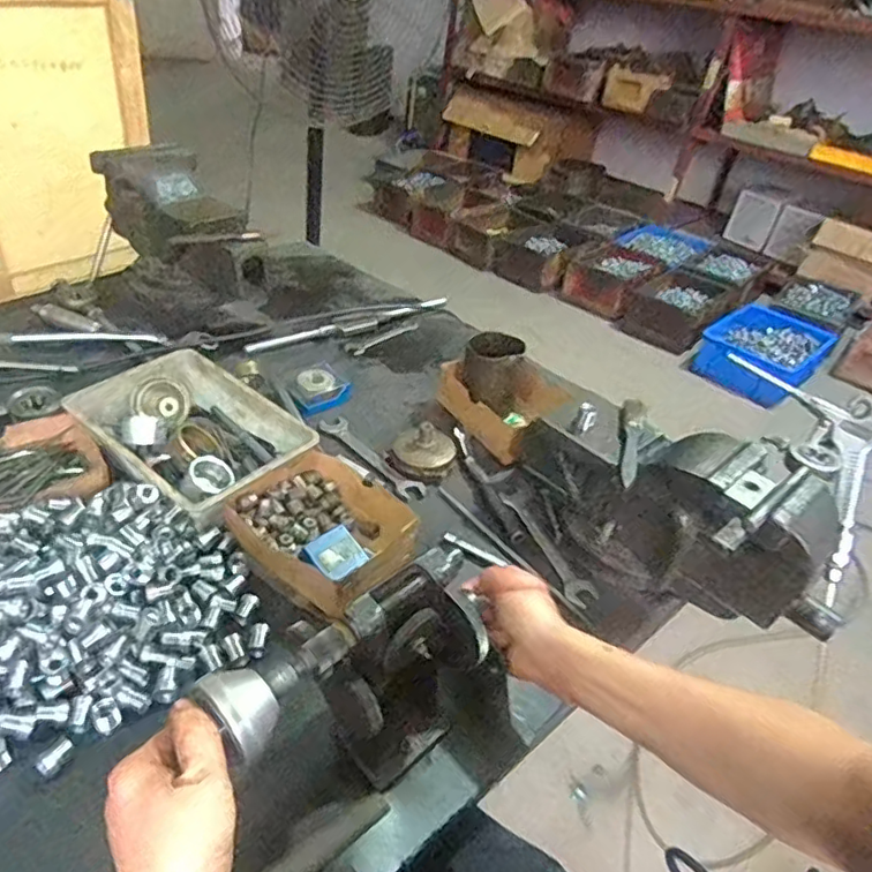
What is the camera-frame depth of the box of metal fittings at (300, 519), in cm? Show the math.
Edge pixels: (237, 492), (341, 619)
Actual size across the line of sight ≈ 17.0 cm
Size in pixels = √((341 − 237)² + (619 − 492)²) = 164 px
Focal length ≈ 660 px
Depth = focal length × actual size / size in pixels = 660 × 17.0 / 164 = 68.4 cm
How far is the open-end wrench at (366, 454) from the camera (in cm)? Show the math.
Edge pixels: (323, 420), (422, 499)
Actual size across the line of sight ≈ 15.4 cm
Size in pixels = √((422 − 323)² + (499 − 420)²) = 127 px
Depth = focal length × actual size / size in pixels = 660 × 15.4 / 127 = 80.0 cm
